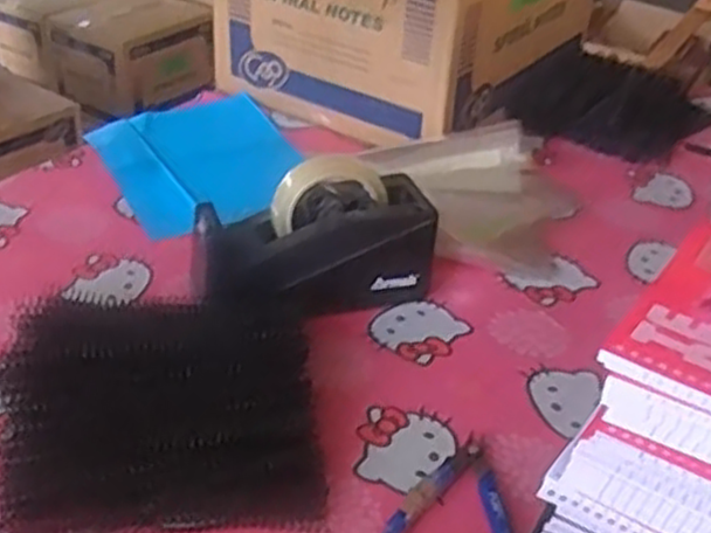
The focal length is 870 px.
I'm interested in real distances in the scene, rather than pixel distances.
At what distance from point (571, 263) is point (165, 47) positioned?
2232 mm

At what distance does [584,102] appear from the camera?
1.128 m

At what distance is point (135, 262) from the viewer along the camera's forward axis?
2.651 feet

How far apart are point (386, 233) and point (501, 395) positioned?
163 mm

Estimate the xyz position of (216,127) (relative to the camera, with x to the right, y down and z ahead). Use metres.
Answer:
(-0.169, -0.169, 1.056)

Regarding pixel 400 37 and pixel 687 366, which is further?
pixel 400 37

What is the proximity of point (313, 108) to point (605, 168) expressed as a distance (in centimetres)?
35.6

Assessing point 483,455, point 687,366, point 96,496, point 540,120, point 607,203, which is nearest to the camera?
point 687,366

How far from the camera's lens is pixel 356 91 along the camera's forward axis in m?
1.029

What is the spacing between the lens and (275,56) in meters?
1.082

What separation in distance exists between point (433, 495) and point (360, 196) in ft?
0.903

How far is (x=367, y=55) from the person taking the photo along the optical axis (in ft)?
3.279

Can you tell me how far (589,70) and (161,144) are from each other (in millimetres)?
579

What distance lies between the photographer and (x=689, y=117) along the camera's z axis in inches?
43.48

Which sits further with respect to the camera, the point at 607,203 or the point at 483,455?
the point at 607,203

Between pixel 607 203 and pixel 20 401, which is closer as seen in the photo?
pixel 20 401

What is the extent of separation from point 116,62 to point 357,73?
195.7cm

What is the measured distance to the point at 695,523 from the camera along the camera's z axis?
1.382 feet

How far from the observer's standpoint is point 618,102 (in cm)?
112.4

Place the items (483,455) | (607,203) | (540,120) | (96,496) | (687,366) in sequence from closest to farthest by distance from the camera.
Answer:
(687,366) < (96,496) < (483,455) < (607,203) < (540,120)

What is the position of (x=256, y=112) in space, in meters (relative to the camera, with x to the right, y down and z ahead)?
(-0.121, -0.188, 1.061)

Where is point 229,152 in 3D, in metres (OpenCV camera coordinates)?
(-0.151, -0.137, 1.038)

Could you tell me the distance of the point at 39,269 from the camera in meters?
0.795
